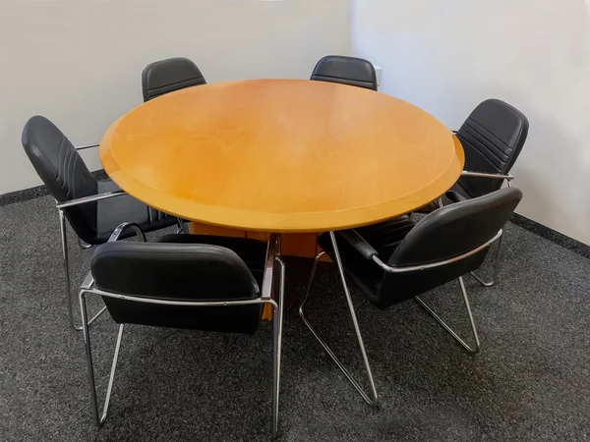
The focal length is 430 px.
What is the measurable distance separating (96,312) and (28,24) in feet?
5.50

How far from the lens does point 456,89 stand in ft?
9.00

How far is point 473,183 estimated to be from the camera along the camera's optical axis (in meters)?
2.01

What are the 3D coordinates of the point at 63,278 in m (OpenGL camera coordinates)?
(-1.15, -0.29, -2.14)

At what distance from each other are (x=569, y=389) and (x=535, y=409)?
190 mm

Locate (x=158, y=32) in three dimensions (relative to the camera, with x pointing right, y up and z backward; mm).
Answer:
(-872, 1206, -2762)

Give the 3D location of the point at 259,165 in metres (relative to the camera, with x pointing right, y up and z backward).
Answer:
(-0.12, 0.19, -1.50)

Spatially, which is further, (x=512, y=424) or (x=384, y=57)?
(x=384, y=57)

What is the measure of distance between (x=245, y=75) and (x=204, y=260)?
8.10 feet

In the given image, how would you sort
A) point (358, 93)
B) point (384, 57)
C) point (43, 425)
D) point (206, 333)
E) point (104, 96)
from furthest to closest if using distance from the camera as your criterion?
1. point (384, 57)
2. point (104, 96)
3. point (358, 93)
4. point (206, 333)
5. point (43, 425)

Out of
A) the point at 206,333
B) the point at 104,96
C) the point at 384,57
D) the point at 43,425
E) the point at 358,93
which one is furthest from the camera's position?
the point at 384,57

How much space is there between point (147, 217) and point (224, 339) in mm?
606

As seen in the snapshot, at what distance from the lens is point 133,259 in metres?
1.05

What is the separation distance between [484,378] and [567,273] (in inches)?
36.0

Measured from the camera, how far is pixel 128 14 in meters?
2.62

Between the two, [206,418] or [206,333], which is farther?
[206,333]

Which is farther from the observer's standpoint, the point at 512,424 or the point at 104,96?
the point at 104,96

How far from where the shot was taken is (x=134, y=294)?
3.83 feet

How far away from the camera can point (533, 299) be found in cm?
204

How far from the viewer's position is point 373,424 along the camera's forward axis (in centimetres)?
150

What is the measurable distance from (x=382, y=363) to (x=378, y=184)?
0.76 m

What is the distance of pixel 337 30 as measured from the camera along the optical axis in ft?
11.3

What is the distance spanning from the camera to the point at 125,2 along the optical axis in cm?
259
